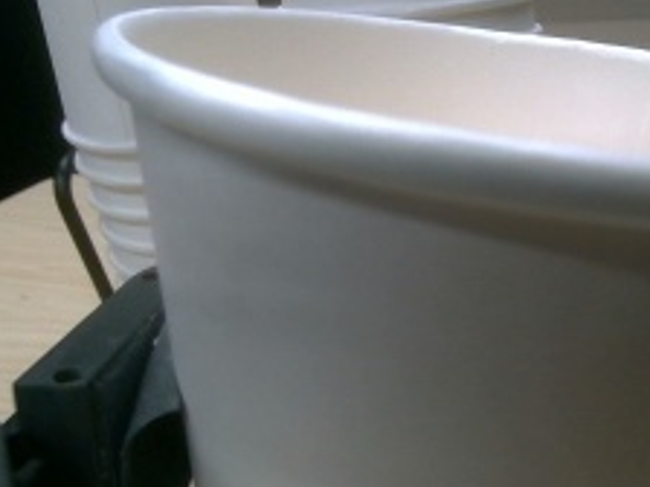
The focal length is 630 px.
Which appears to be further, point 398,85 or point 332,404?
point 398,85

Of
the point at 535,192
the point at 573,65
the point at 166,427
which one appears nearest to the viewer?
the point at 535,192

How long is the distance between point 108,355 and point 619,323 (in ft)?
0.176

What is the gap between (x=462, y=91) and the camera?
0.338 ft

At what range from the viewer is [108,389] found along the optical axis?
6.8 cm

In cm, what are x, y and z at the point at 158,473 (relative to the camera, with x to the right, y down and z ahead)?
(-1.8, 2.6, 7.3)

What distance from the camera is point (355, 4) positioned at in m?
0.180

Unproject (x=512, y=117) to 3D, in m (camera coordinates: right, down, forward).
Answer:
(0.032, -0.021, 0.103)

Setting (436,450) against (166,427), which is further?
(166,427)

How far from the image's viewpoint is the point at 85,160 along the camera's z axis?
24.0 cm

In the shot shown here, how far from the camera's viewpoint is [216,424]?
0.206ft

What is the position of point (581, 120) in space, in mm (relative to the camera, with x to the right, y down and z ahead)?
(41, -20, 97)

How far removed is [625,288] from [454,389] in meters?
0.014

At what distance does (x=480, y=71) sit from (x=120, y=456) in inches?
3.01

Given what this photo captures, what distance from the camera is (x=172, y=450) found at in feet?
0.241

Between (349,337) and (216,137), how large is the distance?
0.056 feet

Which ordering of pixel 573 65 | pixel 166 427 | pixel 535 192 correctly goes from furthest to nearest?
pixel 573 65
pixel 166 427
pixel 535 192

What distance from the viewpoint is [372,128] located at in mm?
38

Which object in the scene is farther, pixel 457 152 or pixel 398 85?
pixel 398 85

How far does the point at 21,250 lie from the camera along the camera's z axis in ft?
1.648

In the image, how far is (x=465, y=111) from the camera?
10.5cm

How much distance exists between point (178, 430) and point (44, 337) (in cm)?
34.8

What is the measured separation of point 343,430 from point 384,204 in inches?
0.83
